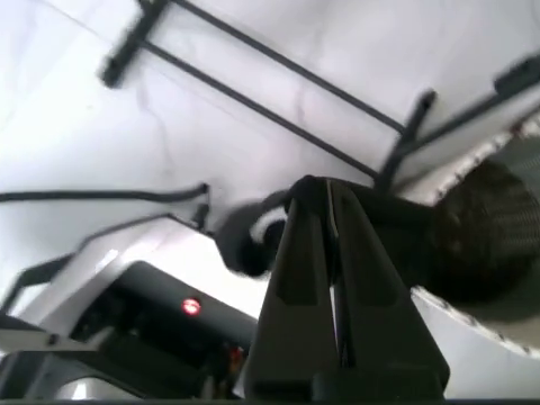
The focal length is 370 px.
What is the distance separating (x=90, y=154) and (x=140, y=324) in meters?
0.455

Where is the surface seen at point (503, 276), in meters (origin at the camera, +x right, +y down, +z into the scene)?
(0.525, 0.166, 0.783)

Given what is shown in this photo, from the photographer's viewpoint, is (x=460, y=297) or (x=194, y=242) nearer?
(x=194, y=242)

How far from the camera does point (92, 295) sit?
0.651m

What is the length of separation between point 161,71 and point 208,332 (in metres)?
0.631

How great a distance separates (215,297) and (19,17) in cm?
84.4

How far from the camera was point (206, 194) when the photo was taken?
892mm

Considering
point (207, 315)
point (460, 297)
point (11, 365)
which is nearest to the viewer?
point (11, 365)

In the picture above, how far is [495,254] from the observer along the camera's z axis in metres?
0.842

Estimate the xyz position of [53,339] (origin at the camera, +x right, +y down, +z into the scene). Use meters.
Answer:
(-0.249, 0.157, 0.429)

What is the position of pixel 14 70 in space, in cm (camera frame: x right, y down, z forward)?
(-61.3, -31.7, 90.1)

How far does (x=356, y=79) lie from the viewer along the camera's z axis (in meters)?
0.919

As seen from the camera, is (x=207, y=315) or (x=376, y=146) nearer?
(x=207, y=315)

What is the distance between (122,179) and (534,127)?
2.724ft

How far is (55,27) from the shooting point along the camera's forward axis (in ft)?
2.986

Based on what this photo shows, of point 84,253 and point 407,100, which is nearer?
point 84,253

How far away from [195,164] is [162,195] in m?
0.106

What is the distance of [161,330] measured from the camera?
0.655 meters

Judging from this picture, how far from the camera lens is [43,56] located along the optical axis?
905 millimetres

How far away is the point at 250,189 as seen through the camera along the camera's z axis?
35.22 inches

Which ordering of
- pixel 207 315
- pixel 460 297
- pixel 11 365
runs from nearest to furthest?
1. pixel 11 365
2. pixel 207 315
3. pixel 460 297

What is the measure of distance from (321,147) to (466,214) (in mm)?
401

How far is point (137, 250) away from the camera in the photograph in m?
0.651
